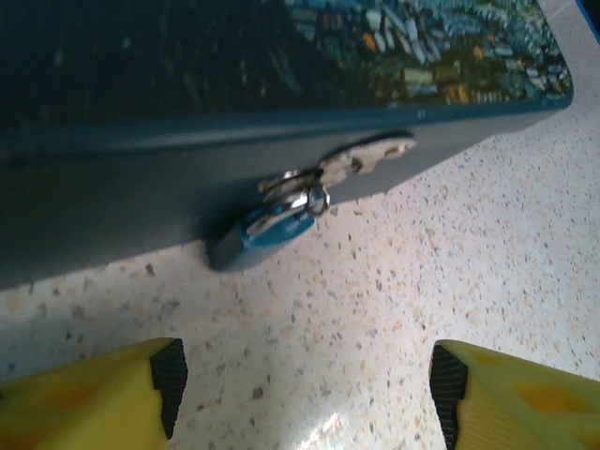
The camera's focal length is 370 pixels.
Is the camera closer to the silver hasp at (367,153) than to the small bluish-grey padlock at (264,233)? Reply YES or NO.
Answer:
YES
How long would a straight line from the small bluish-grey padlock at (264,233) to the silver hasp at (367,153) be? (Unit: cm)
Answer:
3.7
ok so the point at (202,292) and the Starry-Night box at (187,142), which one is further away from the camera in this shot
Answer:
point at (202,292)
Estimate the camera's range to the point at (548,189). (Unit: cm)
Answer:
24.8
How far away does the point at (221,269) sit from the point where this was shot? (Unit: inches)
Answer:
4.3
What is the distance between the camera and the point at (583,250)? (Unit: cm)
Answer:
24.9
